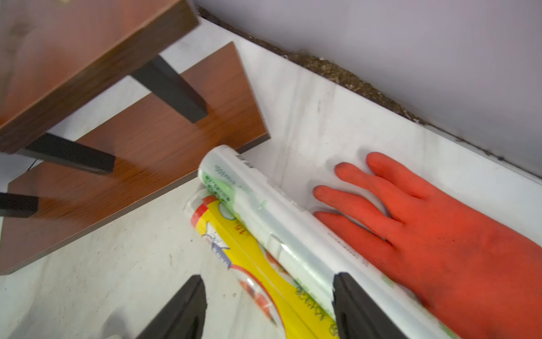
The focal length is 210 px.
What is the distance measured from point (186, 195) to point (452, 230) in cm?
27.3

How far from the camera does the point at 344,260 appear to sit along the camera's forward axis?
6.26 inches

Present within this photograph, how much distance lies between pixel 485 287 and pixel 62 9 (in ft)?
1.11

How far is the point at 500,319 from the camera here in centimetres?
14.0

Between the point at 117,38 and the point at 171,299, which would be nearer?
the point at 171,299

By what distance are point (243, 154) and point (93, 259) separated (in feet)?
0.84

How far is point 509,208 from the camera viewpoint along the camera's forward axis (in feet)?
0.56

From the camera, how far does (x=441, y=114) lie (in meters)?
0.21

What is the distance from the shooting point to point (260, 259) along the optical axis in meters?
0.18

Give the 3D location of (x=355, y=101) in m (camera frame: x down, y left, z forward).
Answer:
(-0.071, -0.095, 0.232)

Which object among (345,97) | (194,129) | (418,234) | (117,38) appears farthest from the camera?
(194,129)

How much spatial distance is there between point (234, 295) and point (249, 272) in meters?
0.06

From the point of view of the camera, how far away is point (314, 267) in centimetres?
15.8

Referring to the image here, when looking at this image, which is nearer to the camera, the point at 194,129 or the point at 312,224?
the point at 312,224

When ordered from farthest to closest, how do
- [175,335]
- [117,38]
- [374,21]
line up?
[374,21] → [117,38] → [175,335]

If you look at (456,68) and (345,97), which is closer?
(456,68)

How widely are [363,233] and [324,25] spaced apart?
0.694ft

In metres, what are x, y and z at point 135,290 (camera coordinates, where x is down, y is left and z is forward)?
(0.139, 0.167, 0.250)

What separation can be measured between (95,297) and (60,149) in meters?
0.18

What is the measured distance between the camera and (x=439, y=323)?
0.457ft

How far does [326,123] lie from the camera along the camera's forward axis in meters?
0.23

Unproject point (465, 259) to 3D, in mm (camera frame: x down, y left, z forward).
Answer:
(63, -145, 156)

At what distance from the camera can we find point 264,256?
0.595 ft
